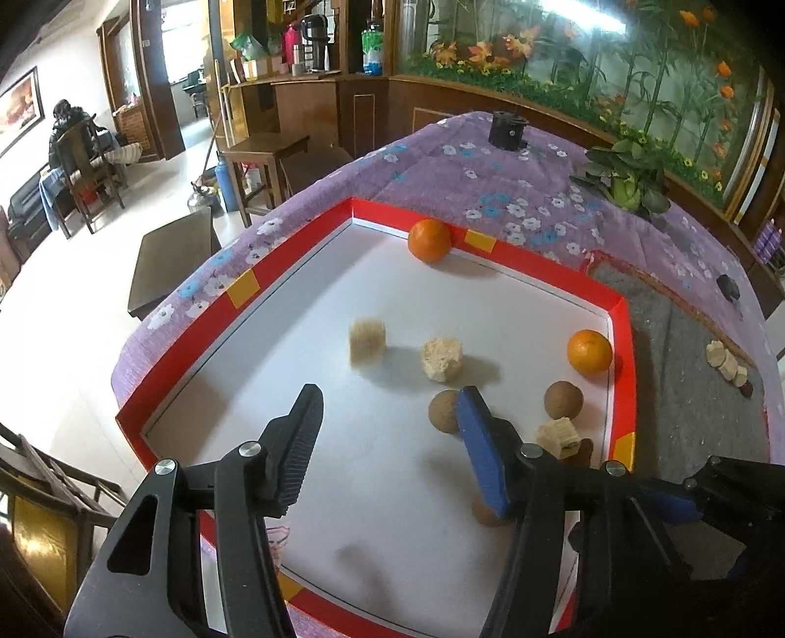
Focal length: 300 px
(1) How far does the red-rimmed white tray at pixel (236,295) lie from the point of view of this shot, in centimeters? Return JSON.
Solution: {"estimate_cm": 18.5}
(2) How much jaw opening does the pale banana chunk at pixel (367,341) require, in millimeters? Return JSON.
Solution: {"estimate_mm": 21}
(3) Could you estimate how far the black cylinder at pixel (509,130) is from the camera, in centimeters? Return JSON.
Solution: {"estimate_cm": 42.2}
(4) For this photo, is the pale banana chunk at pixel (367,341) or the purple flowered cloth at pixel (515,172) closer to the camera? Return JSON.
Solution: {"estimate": "pale banana chunk"}
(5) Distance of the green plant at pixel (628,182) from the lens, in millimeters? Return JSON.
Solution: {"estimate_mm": 321}
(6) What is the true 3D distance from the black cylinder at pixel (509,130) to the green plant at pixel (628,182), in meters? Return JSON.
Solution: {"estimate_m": 0.223}
